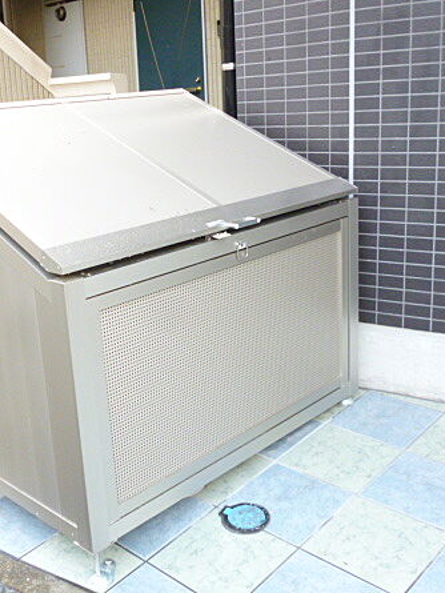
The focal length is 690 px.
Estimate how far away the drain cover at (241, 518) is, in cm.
206.7
